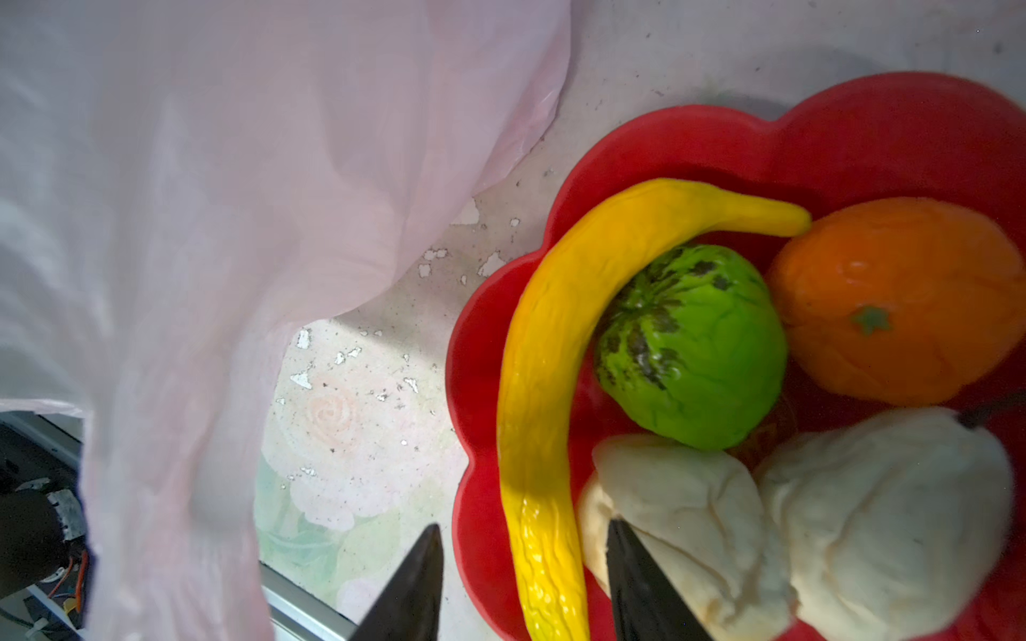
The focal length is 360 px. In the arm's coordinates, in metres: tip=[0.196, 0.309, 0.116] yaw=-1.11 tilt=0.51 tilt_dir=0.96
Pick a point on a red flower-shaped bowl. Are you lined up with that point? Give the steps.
Red flower-shaped bowl: pixel (693, 145)
Spot straight below the gripper: (540, 491)
Offset right in the picture: about 0.053 m
Offset up in the picture: about 0.116 m
Picture right, in the arm's axes = (cos(yaw), sin(yaw)) = (cos(-1.11), sin(-1.11)) = (0.445, -0.896)
Picture up, in the arm's axes = (-sin(yaw), cos(yaw)) = (0.896, 0.445)
Move = offset right * picture right + offset up * picture up = 0.053 * (0.445, -0.896) + 0.116 * (0.896, 0.445) = (0.128, 0.004) m
Goal = tip + move = (0.196, 0.309) + (0.128, 0.004) = (0.324, 0.313) m
Length of the move = sqrt(0.128^2 + 0.004^2) = 0.128 m
Lined up (within 0.02 m)? 0.128 >= 0.02, so no
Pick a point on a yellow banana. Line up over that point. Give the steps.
Yellow banana: pixel (554, 333)
Spot straight below the gripper: (540, 491)
Offset right in the picture: about 0.005 m
Offset up in the picture: about 0.050 m
Picture right, in the arm's axes = (cos(yaw), sin(yaw)) = (cos(-1.11), sin(-1.11)) = (0.445, -0.896)
Picture up, in the arm's axes = (-sin(yaw), cos(yaw)) = (0.896, 0.445)
Move = offset right * picture right + offset up * picture up = 0.005 * (0.445, -0.896) + 0.050 * (0.896, 0.445) = (0.047, 0.018) m
Goal = tip + move = (0.196, 0.309) + (0.047, 0.018) = (0.243, 0.327) m
Length of the move = sqrt(0.047^2 + 0.018^2) = 0.050 m
Lined up already (within 0.02 m)? 0.050 >= 0.02, so no
